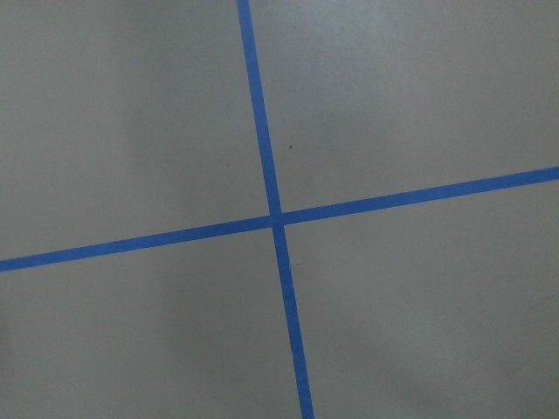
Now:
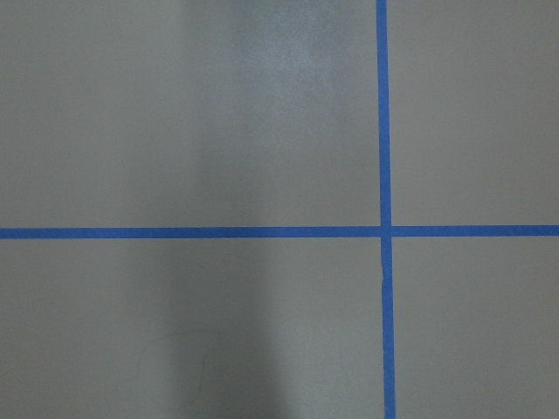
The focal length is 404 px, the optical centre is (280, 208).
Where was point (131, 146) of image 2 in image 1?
[455, 82]
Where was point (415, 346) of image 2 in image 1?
out of view
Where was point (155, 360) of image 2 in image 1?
[535, 328]
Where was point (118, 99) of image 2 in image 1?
[427, 29]
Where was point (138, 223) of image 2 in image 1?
[483, 174]
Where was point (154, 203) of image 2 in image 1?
[498, 146]
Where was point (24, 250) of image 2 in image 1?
[349, 228]
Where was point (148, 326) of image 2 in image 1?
[519, 290]
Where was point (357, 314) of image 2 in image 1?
out of view
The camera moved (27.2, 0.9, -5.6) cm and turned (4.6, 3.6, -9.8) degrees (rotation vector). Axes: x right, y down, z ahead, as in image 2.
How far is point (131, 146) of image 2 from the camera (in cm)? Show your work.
In image 1: (455, 82)
Lens distortion: small
With the camera's turn undone = (455, 82) rotated by (-4.6, -3.6, 9.8) degrees = (438, 147)
Disparity in x = 438 - 131 = 307 px
Pixels from centre = 438 - 280 = 158 px
Depth = (focal length * move right - pixels from centre * move ahead) / disparity = (404 * 27.2 - 158 * (-5.6)) / 307 = (10988.8 - (-884.8)) / 307 = 11873.6 / 307 = 38.7 cm
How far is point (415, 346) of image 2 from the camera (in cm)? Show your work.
In image 1: out of view, so can't triangulate
Depth: about 36.5 cm
